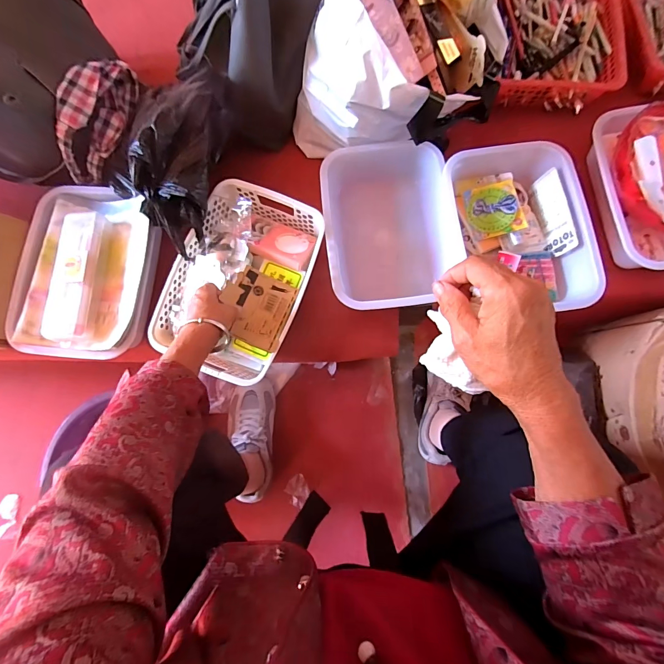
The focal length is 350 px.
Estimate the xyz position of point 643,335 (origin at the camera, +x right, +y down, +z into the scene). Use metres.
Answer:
(0.506, 0.005, 0.561)

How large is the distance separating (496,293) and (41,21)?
0.822m

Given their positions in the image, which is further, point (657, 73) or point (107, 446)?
point (657, 73)

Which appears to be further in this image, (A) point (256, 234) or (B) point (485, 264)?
(A) point (256, 234)

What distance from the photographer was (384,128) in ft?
1.883

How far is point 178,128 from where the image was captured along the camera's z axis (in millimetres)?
510

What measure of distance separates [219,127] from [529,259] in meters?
0.547

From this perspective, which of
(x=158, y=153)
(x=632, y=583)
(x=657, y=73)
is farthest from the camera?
(x=657, y=73)

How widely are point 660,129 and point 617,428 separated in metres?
0.486

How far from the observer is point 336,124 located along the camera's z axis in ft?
1.929

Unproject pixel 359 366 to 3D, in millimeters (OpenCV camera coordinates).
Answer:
(61, 76, 763)

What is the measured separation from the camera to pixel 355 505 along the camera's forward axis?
0.691 m

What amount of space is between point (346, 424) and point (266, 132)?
1.945 feet

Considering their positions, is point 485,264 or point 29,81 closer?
point 485,264

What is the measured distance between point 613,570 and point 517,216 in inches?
20.70

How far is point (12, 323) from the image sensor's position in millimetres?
551

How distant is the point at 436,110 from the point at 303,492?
709 mm

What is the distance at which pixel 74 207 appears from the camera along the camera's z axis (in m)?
0.605

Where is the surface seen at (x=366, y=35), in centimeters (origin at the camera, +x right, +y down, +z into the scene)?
(4.4, -37.6, 43.9)

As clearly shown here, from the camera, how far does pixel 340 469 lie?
28.01 inches

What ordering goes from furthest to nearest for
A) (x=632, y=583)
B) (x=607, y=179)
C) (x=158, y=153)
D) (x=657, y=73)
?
(x=657, y=73) → (x=607, y=179) → (x=158, y=153) → (x=632, y=583)

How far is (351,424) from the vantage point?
738mm

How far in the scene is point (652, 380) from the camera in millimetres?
496
